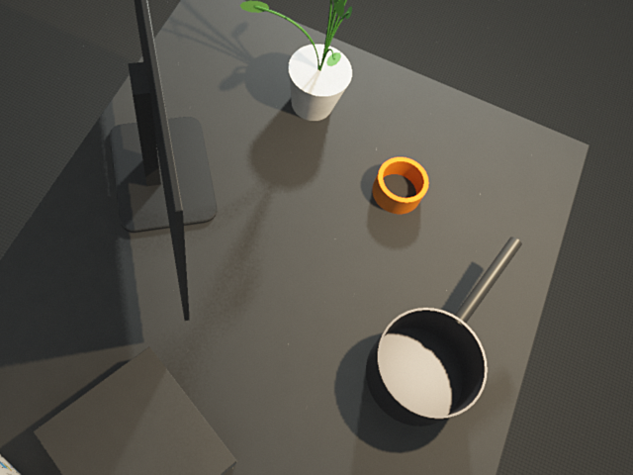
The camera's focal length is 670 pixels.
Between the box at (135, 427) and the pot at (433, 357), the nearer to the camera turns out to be the box.
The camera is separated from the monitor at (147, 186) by 1.175 metres.
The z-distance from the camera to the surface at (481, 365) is 1.058 metres.
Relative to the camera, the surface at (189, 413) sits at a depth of 0.985 metres.
